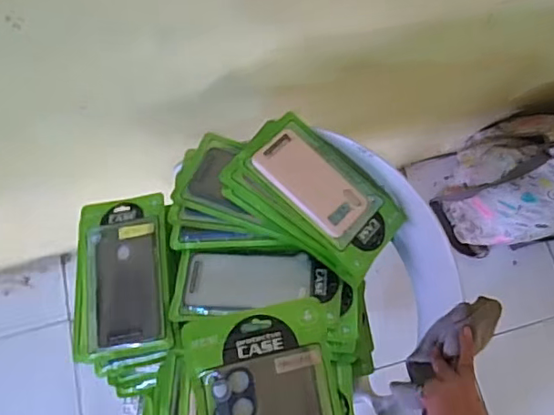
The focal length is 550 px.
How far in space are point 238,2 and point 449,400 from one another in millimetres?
586

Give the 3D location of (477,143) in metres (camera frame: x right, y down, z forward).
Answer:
(0.476, -0.152, 1.257)

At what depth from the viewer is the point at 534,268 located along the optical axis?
1.31 metres

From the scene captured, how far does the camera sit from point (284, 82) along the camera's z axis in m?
0.92

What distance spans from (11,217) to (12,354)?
1.311ft

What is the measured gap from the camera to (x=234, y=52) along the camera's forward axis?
823 mm

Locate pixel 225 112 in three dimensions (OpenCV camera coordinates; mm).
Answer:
(-84, -158, 915)

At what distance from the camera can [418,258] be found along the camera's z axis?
0.71 metres

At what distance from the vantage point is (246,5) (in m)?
0.79

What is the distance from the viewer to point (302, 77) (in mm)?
922

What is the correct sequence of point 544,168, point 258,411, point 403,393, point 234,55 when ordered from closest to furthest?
point 258,411
point 403,393
point 234,55
point 544,168

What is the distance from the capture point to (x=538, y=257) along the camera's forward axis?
1.31 meters

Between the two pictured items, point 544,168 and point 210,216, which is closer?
point 210,216

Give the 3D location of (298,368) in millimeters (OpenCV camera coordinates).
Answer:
(18, 126, 439)

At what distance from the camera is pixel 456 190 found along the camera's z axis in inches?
51.35

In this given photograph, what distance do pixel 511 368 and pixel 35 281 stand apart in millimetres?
1190

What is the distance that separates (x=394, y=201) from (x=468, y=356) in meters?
0.21

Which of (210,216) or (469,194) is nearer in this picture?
(210,216)

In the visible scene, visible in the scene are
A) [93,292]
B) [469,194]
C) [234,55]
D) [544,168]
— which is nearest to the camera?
[93,292]

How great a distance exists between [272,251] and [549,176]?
2.138 feet

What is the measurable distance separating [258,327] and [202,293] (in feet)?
0.90

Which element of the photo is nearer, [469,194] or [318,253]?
[318,253]

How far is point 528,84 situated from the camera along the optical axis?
3.715ft
